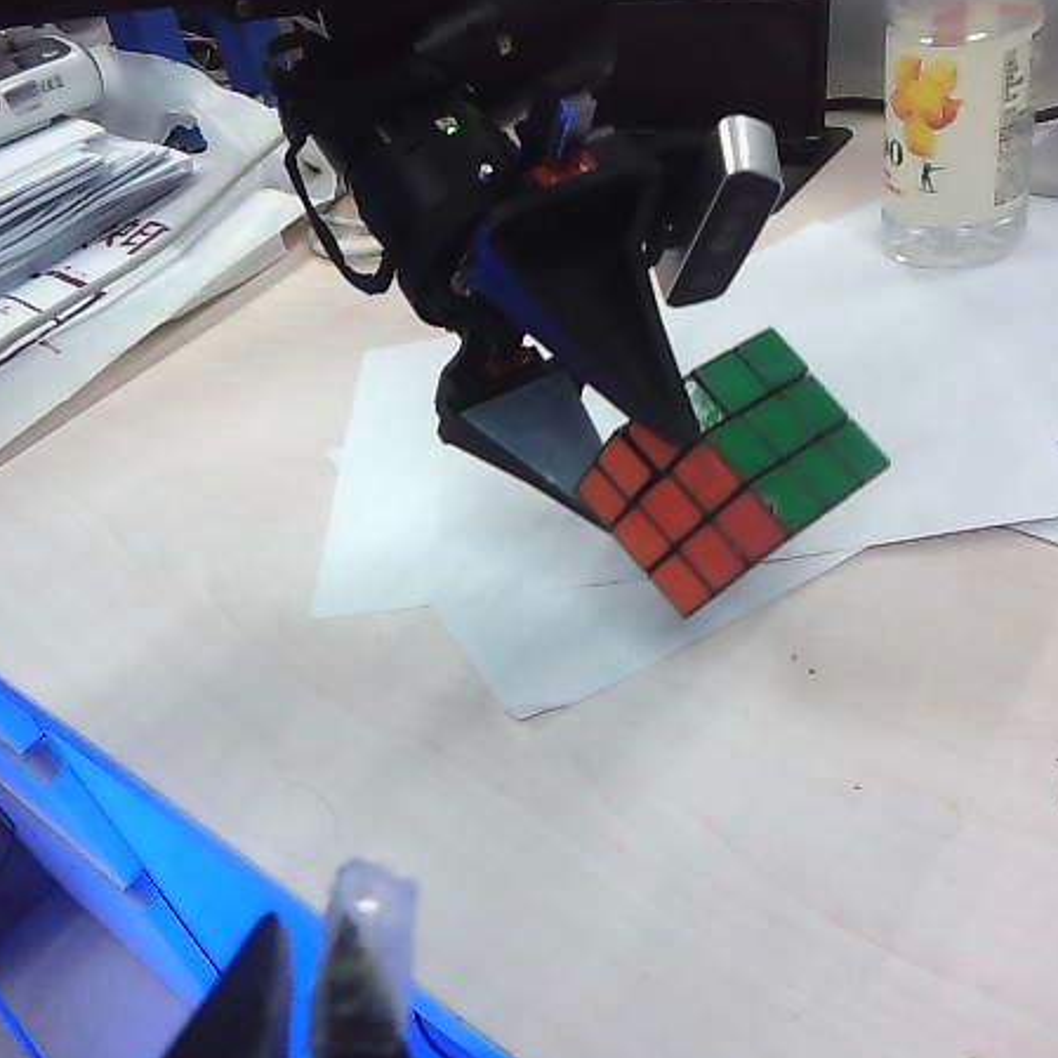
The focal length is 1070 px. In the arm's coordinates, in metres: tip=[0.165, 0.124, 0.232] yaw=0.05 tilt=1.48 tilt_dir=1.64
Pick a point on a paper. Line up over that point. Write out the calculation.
Paper: pixel (957, 420)
Spot straight below the gripper: below the picture
Error right in the picture: about 0.189 m
Error up in the picture: about 0.327 m
Picture right, in the arm's axes = (cos(yaw), sin(yaw)) = (cos(0.05), sin(0.05)) = (0.999, 0.050)
Picture up, in the arm's axes = (-sin(yaw), cos(yaw)) = (-0.050, 0.999)
Move = error right * picture right + error up * picture up = 0.189 * (0.999, 0.050) + 0.327 * (-0.050, 0.999) = (0.172, 0.336) m
Target = tip + move = (0.165, 0.124) + (0.172, 0.336) = (0.337, 0.460) m
Length of the move = sqrt(0.172^2 + 0.336^2) = 0.377 m
Lined up before the move (within 0.02 m)? 0.377 >= 0.02, so no
